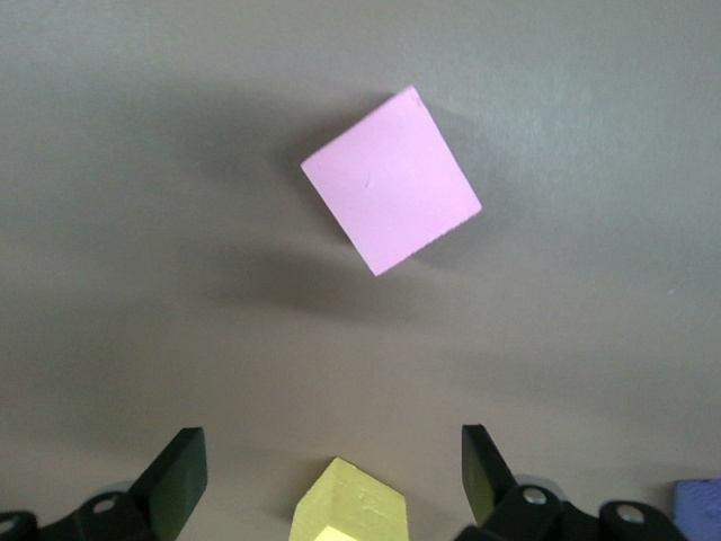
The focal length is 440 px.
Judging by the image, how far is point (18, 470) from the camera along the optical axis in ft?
1.093

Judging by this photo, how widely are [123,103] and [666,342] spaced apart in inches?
14.04

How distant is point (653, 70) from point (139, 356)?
1.158ft

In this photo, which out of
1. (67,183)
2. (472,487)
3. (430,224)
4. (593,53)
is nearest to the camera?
(472,487)

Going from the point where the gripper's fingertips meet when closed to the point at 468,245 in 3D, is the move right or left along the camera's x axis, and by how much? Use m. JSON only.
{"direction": "right", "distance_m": 0.073}

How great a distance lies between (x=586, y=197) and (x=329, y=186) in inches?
5.96

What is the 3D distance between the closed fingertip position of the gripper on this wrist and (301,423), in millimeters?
155

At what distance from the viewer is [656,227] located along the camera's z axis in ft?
0.822

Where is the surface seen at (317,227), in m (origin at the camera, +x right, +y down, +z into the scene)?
(-0.028, -0.027, 0.261)

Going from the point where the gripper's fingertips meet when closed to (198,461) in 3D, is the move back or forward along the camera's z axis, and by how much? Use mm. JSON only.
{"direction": "back", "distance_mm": 20}

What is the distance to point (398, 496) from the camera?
0.319 meters

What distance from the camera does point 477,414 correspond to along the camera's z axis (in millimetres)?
297

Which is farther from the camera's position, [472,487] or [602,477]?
[602,477]

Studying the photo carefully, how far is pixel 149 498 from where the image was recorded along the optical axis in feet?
0.367

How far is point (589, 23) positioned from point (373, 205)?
14.8 centimetres

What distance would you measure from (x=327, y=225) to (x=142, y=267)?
122 mm

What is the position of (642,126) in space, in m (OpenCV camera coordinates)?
(0.151, -0.079, 0.234)

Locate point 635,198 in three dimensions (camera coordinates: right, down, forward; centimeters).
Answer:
(15.5, -4.2, 24.6)

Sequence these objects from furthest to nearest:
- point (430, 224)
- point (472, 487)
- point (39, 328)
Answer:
point (39, 328), point (430, 224), point (472, 487)

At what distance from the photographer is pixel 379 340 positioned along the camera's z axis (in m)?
0.283

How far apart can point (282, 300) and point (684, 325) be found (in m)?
0.252

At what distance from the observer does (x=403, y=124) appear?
18.6cm

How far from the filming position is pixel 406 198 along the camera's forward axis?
0.197 m

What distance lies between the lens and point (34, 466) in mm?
331

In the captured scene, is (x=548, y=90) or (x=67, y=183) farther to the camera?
(x=67, y=183)

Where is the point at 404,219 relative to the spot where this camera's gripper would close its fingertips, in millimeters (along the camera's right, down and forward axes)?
(30, -84, 36)

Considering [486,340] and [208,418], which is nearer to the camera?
[486,340]
